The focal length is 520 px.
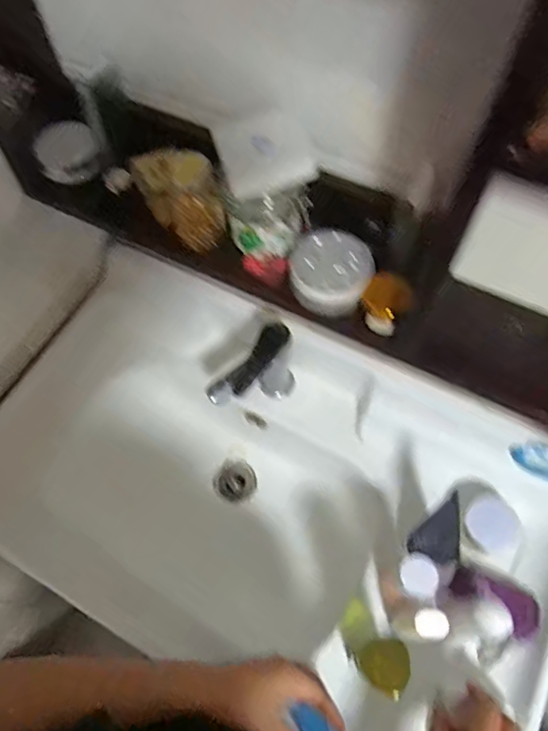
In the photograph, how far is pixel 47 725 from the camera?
35.9 cm

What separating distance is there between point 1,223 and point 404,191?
0.445 metres

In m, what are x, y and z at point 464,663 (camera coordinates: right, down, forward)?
(0.222, 0.349, 0.606)

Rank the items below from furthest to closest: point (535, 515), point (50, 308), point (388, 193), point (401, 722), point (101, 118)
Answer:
point (50, 308) → point (535, 515) → point (401, 722) → point (101, 118) → point (388, 193)

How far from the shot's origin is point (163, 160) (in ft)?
1.652

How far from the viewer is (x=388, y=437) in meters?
0.754

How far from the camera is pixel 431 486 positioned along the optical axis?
0.757 metres

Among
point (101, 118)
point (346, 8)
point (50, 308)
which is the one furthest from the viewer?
point (50, 308)

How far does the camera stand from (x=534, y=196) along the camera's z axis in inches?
16.80

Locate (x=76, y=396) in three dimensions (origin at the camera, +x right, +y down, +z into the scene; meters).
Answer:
(-0.309, 0.048, 0.799)

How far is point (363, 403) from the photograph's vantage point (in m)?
0.775

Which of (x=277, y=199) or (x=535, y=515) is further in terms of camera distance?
(x=535, y=515)

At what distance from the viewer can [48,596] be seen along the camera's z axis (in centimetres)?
108.9

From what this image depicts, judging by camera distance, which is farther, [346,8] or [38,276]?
[38,276]

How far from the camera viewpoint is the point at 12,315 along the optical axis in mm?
697

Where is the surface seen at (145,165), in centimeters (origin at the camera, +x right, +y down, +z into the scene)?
(-13.0, -20.3, 52.2)

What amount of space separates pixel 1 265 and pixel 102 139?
0.716 ft

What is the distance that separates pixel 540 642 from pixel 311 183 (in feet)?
1.892

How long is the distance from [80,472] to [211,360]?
272 millimetres

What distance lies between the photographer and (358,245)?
0.486 metres

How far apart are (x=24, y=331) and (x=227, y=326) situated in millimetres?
301

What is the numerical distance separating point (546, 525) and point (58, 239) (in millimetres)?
745

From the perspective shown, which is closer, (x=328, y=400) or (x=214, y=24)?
(x=214, y=24)
